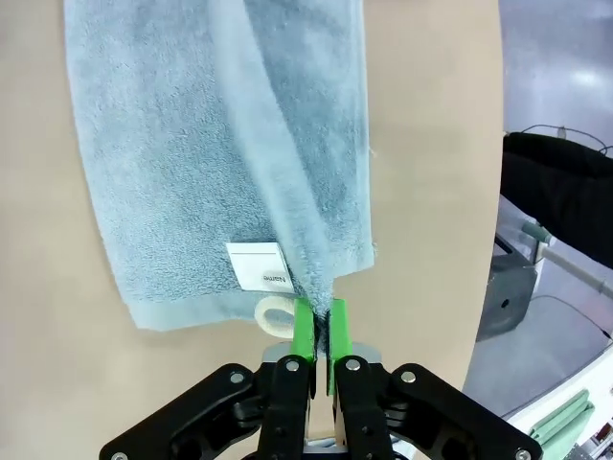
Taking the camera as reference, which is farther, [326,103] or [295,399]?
[326,103]

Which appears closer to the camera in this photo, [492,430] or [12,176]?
[492,430]

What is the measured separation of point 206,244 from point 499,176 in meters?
0.22

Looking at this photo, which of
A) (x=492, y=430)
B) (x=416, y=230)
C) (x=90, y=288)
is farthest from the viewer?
(x=416, y=230)

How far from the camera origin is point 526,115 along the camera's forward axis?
124.0 centimetres

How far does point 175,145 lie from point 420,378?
16.6 cm

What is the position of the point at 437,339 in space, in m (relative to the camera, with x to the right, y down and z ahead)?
(0.116, 0.093, 0.290)

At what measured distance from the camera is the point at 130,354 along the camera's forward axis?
22.2cm

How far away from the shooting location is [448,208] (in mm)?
241

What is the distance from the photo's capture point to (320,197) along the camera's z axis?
0.21 m

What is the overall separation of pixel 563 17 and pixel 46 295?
203.6cm

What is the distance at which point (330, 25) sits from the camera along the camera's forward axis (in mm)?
175

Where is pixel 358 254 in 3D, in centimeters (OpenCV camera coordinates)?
(3.4, 1.2, 23.4)

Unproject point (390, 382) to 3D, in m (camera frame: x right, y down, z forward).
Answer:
(0.025, 0.044, 0.097)

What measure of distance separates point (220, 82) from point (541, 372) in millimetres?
2811

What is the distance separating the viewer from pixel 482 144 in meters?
0.23

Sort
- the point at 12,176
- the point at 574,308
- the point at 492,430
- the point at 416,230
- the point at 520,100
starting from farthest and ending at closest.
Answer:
the point at 574,308 > the point at 520,100 > the point at 416,230 > the point at 12,176 > the point at 492,430

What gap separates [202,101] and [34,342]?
221 millimetres

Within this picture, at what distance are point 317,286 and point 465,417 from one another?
3.16 inches

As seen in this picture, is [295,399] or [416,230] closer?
[295,399]

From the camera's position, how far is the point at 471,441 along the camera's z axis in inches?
2.81

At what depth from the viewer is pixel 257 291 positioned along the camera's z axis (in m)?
0.22

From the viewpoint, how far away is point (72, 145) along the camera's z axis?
16.5 centimetres
